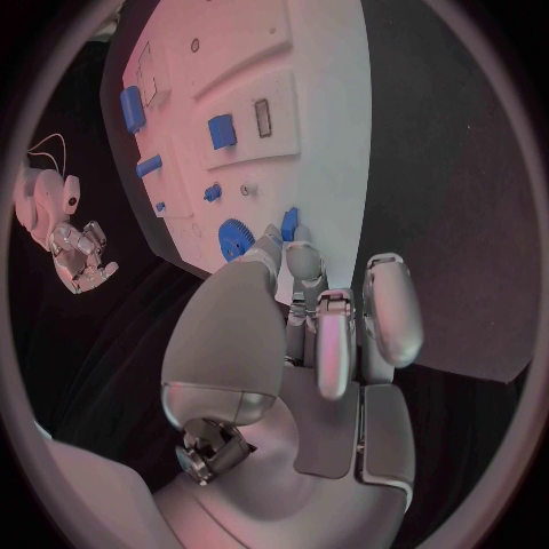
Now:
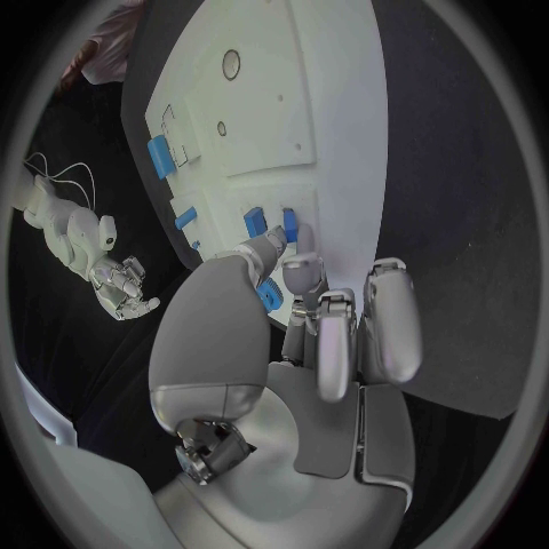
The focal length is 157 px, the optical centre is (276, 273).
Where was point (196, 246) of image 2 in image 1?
[160, 208]
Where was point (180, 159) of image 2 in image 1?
[149, 96]
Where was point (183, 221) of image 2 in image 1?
[145, 168]
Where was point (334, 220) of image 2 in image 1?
[317, 104]
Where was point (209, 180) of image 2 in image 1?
[178, 115]
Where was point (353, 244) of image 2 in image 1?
[344, 130]
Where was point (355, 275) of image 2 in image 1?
[349, 178]
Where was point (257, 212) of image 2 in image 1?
[226, 116]
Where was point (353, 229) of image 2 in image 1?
[342, 110]
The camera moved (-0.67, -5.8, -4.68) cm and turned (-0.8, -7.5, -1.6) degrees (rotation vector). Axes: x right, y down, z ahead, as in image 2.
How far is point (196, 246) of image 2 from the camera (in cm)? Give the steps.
In image 1: (160, 208)
Lens distortion: too large to triangulate
Estimated depth: about 30.3 cm
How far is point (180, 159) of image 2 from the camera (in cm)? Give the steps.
In image 1: (149, 96)
Lens distortion: too large to triangulate
Estimated depth: about 16.8 cm
